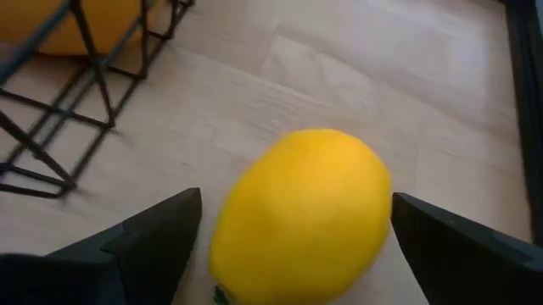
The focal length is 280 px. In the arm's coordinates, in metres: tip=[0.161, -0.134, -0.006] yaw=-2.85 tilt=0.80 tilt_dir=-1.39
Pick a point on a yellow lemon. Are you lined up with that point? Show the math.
Yellow lemon: at (301, 213)
Where the gripper would land, going straight down: (300, 201)
Gap right in the image ~ -0.008 m
Gap up in the image ~ -0.012 m
Image right, in the arm's axes = (cos(yaw), sin(yaw)) = (cos(-2.85), sin(-2.85)) = (-0.958, -0.287)
Image up, in the arm's axes = (-sin(yaw), cos(yaw)) = (0.287, -0.958)
Move = gap right * image right + gap up * image up = -0.008 * (-0.958, -0.287) + (-0.012) * (0.287, -0.958) = (0.004, 0.014) m
Target = tip + move = (0.161, -0.134) + (0.004, 0.014) = (0.165, -0.120) m
Length of the move = sqrt(0.004**2 + 0.014**2) = 0.015 m
Lined up (within 0.02 m)? 0.015 < 0.02, so yes
